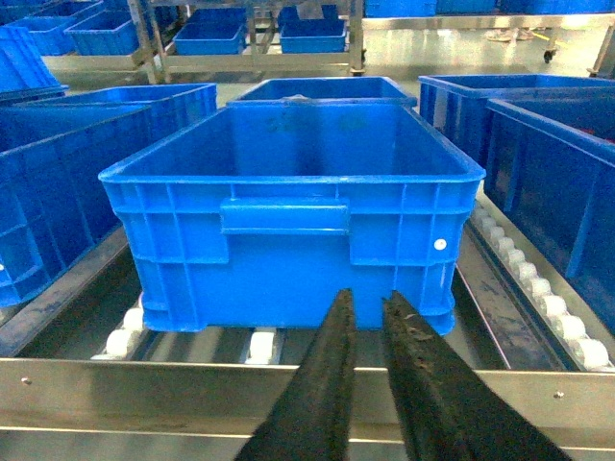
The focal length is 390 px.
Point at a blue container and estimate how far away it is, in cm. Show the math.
Pixel: (267, 206)
Opposite edges: (118, 215), (466, 218)
Size in pixels = √((466 - 118)² + (218 - 215)²) = 348 px
True size ≈ 29.6 cm
Distance = focal length · true size / size in pixels = 390 · 29.6 / 348 = 33.2 cm
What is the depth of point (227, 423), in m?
0.345
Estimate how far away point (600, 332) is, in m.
0.429
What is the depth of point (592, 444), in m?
0.331
